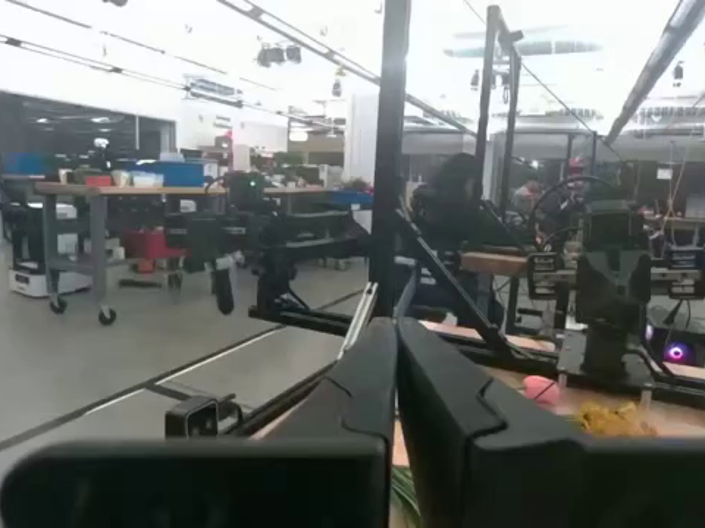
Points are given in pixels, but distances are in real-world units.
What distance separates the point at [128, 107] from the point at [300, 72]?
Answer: 1.86m
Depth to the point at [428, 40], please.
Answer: 4.45m
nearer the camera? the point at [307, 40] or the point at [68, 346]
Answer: The point at [68, 346]
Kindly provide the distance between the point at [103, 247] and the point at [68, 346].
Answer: 0.93m
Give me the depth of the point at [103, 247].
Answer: 3.58m
